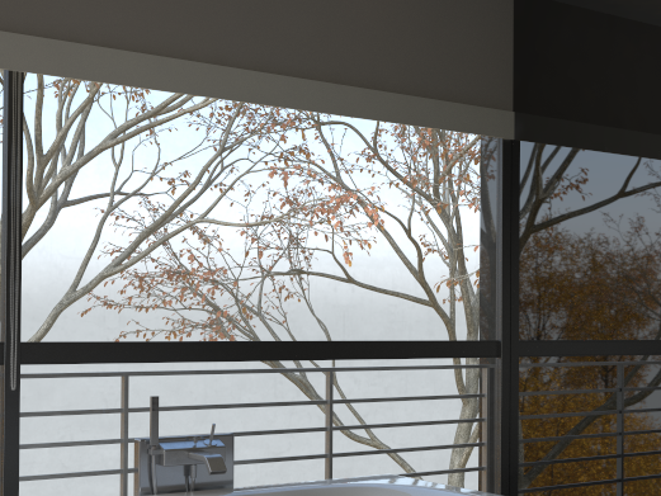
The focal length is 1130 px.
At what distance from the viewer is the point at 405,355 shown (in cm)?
572

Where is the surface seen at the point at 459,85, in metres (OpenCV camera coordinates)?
(0.69, -0.86, 5.96)

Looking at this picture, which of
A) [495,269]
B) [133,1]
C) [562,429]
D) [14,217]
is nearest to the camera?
[14,217]

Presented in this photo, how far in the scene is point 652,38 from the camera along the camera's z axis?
17.3 ft

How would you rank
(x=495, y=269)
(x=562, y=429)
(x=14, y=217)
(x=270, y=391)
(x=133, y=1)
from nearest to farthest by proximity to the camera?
(x=14, y=217)
(x=133, y=1)
(x=562, y=429)
(x=270, y=391)
(x=495, y=269)

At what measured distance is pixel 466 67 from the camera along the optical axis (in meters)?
5.99

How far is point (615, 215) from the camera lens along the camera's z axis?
542cm

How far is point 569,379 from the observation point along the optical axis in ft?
18.5

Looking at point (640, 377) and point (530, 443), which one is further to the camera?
point (530, 443)

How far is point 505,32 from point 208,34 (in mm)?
1767

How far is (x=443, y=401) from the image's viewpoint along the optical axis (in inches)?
304

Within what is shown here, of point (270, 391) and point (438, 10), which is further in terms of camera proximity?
point (270, 391)

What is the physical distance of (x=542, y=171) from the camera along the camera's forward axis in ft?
19.4

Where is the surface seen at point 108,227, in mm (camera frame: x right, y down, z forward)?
(-1252, -110, 6600)

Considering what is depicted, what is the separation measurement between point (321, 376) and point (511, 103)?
83.9 inches

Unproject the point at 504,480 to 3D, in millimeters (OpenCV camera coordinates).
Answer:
(939, 1259, 5989)

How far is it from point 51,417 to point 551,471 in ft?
8.78

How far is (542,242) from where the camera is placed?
19.3 ft

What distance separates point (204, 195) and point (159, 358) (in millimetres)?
2085

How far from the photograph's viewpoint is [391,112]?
5705 millimetres

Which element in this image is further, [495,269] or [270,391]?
[495,269]

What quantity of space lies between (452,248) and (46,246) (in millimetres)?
16520

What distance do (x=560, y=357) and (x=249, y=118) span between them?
14798 millimetres
